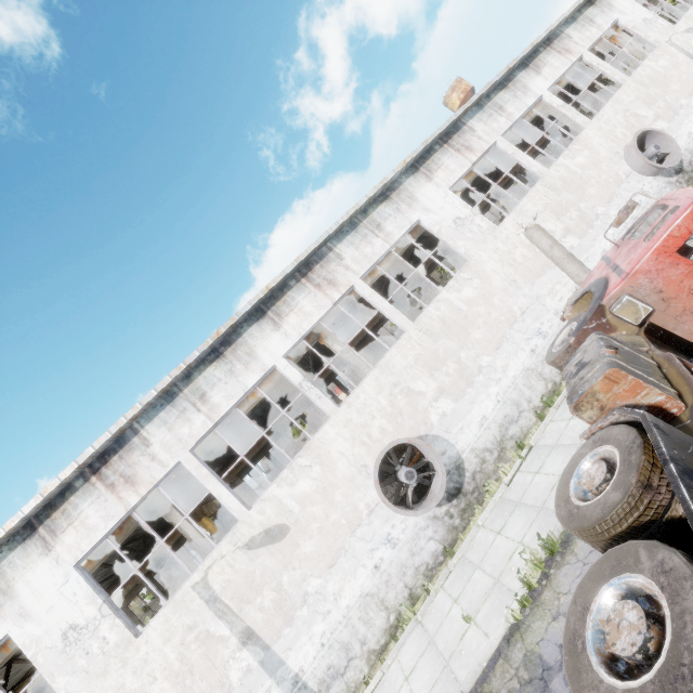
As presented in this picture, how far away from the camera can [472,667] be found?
660cm

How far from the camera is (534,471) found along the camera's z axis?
990 centimetres

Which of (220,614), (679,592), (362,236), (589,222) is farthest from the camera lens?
(589,222)

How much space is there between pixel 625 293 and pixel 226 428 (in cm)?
1301

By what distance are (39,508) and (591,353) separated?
13.9 meters

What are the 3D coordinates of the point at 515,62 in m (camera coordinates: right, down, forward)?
(8.04, -13.48, 16.44)

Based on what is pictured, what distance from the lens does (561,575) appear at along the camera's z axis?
6.61 metres

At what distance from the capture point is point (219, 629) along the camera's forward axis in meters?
9.48

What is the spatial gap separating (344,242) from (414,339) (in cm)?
461

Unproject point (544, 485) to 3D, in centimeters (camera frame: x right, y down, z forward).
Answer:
(516, 364, 905)

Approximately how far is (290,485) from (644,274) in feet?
32.6

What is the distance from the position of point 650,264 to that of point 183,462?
12.1m

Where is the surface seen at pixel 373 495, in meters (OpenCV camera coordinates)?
(0.83, 4.64, 10.79)

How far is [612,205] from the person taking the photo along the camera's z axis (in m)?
15.0

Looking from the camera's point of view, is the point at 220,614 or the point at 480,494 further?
the point at 480,494

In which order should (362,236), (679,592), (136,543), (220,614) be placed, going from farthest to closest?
(136,543) > (362,236) > (220,614) > (679,592)

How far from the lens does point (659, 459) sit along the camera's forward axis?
2871 millimetres

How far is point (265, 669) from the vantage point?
9.30m

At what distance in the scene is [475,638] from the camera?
7258mm

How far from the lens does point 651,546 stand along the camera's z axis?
2.53m

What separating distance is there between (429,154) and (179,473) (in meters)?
16.5

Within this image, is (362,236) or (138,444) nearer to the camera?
(138,444)

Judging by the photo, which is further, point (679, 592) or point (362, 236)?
point (362, 236)
